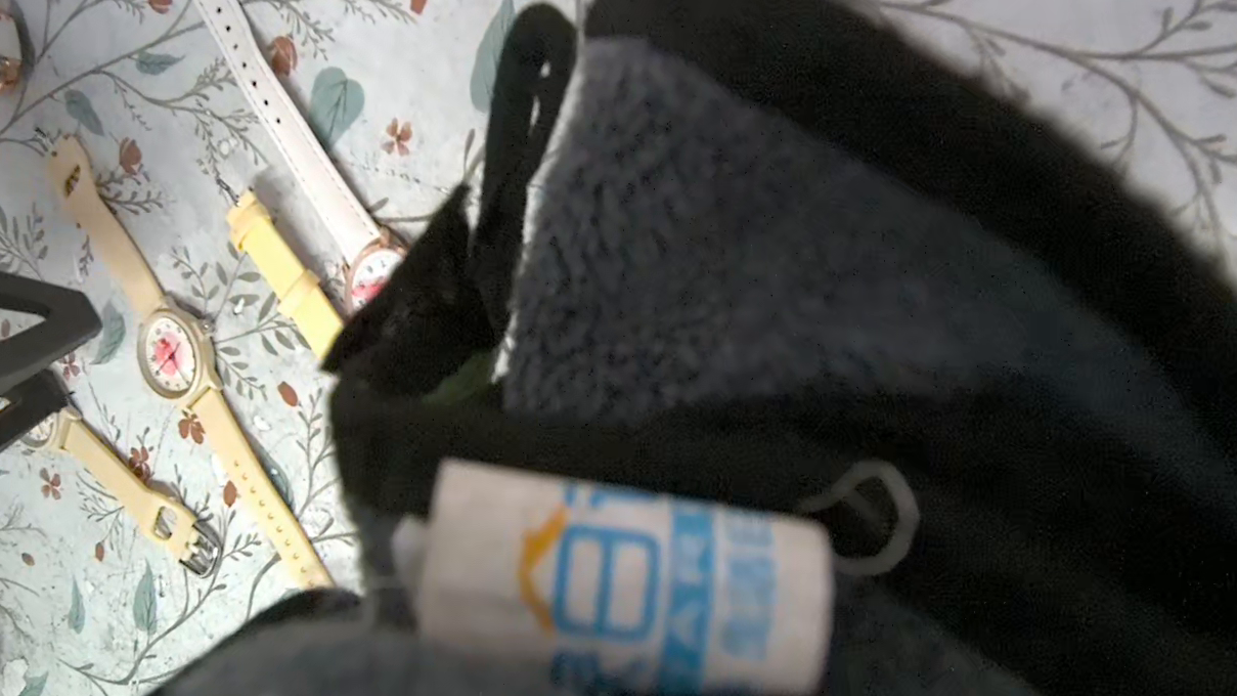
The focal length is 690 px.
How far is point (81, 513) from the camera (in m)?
0.296
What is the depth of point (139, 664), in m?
0.299
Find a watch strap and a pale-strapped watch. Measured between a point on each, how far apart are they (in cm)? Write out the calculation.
Watch strap: pixel (68, 164), depth ≈ 26.5 cm
Pale-strapped watch: pixel (176, 347), depth ≈ 25.8 cm
Gap across the image ≈ 8.0 cm
Depth gap = 26.5 − 25.8 = 0.7 cm
Total distance = √(gap across the image² + depth gap²) = √(8.0² + 0.7²) = 8.0 cm
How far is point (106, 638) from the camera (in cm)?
30.4
